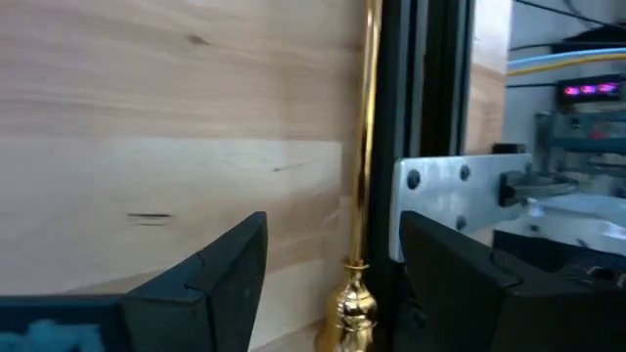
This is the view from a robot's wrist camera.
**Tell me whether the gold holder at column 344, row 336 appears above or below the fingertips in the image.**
Below

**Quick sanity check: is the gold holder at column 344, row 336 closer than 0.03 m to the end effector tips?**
No

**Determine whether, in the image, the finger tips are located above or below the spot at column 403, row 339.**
Above

